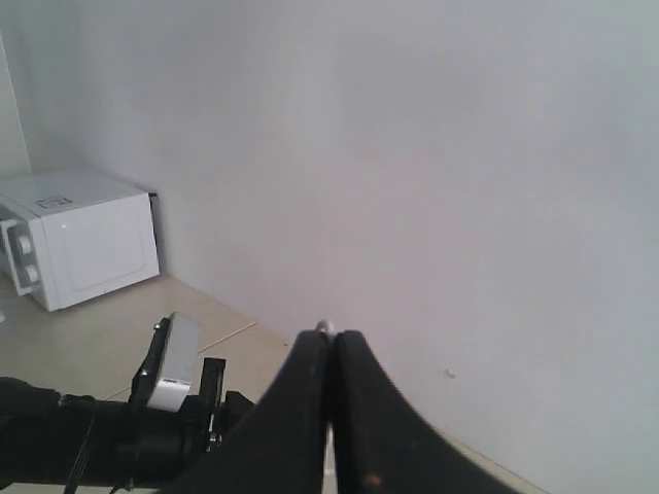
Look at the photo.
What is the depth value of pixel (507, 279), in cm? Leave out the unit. 72.4
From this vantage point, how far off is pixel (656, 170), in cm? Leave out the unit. 55.9
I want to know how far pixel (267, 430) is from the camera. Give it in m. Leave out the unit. 0.076
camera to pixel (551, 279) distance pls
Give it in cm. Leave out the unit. 67.8
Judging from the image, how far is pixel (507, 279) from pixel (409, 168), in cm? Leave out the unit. 21.9
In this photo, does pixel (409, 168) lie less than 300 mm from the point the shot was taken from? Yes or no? No
